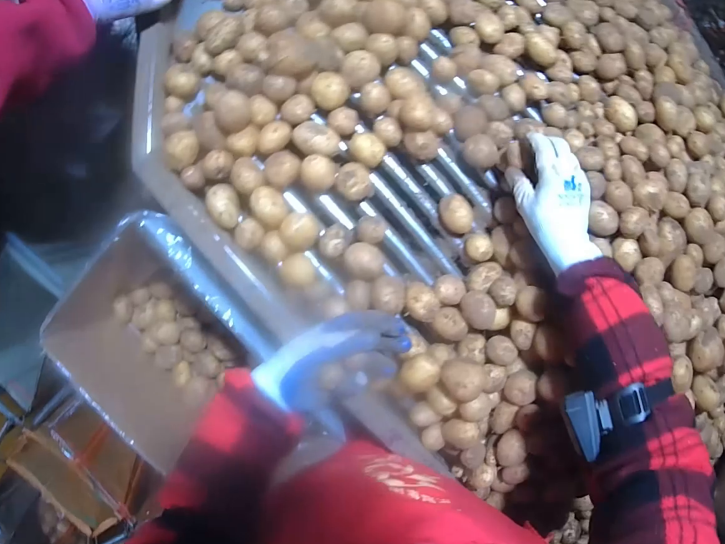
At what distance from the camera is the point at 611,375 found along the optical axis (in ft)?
0.936

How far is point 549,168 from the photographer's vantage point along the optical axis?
1.169 ft

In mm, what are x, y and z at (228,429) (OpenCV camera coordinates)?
(-127, 150, 330)

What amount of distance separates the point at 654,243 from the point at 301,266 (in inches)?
17.77

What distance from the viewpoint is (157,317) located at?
633mm

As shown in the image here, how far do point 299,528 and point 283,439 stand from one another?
4.54 inches

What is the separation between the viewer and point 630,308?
0.296 meters

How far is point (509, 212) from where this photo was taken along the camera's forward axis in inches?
17.71

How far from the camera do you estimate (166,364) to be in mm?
624

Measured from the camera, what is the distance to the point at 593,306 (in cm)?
31.5

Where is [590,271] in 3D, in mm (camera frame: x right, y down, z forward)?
(220, -4, 322)

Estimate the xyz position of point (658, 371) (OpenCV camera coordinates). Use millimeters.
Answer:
(264, 80, 256)

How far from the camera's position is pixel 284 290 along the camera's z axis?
0.445 m

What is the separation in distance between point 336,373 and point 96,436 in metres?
0.728

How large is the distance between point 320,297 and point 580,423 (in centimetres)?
31.5

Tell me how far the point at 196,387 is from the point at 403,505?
53.2cm

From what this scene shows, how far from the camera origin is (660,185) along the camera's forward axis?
1.254ft
